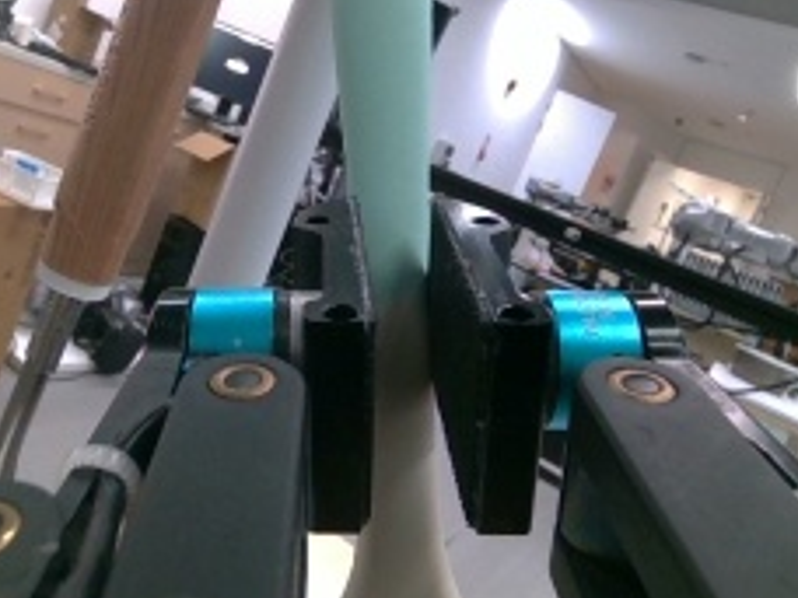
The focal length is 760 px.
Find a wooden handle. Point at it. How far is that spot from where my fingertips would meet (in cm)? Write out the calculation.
Where the fingertips would meet: pixel (387, 283), depth ≈ 11.4 cm
Wooden handle: pixel (166, 26), depth ≈ 15.8 cm
Ahead = object depth - fingertip depth = 15.8 - 11.4 = 4.4 cm
Right of the fingertips ≈ -4.2 cm
Down from the fingertips ≈ -5.1 cm
Total distance = √(ahead² + right² + down²) = √(4.4² + (-4.2)² + (-5.1)²) = 7.9 cm
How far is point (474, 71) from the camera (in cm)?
540.7
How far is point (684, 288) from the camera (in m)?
1.04
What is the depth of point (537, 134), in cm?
539.7
